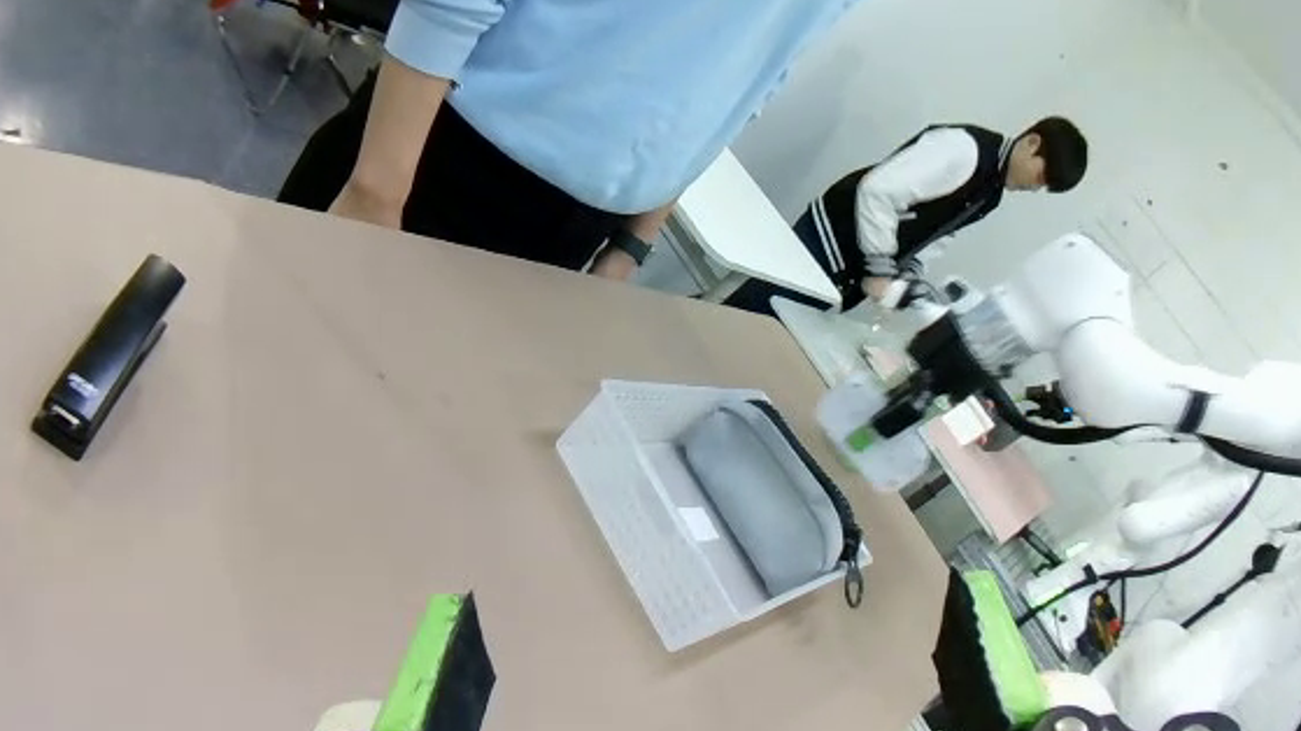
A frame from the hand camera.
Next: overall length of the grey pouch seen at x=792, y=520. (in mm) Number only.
187

